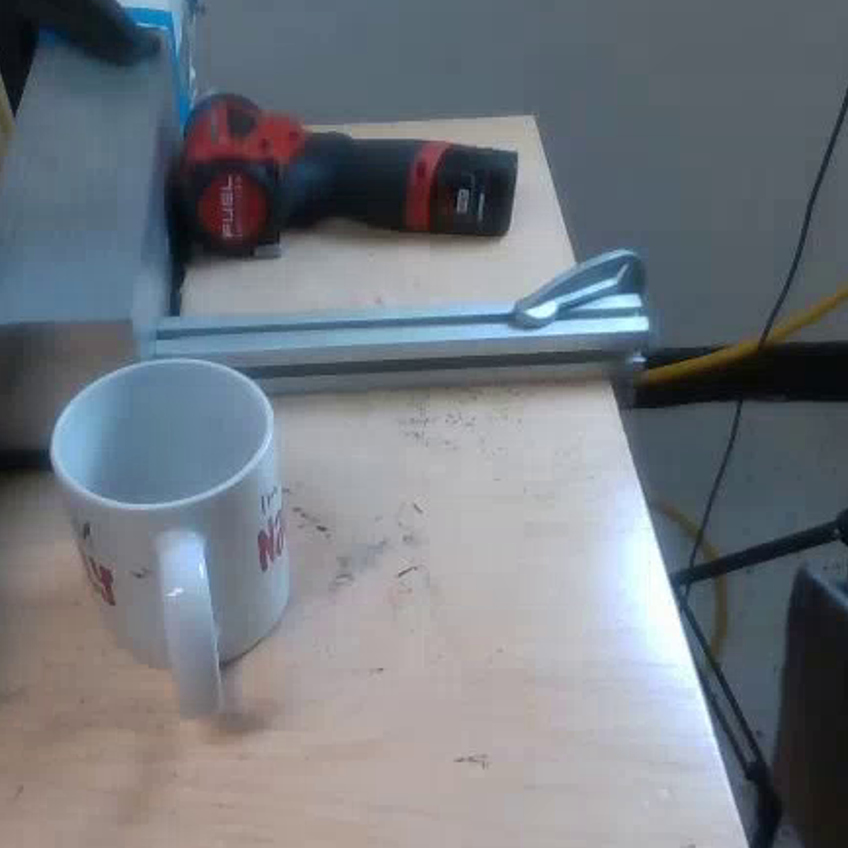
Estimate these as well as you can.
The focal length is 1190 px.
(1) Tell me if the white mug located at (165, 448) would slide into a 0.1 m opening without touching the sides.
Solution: Yes.
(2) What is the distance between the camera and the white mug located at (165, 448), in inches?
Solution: The white mug located at (165, 448) sits about 18.9 in away.
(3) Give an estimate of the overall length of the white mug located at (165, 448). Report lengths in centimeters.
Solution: I'd guess 11.9 cm.
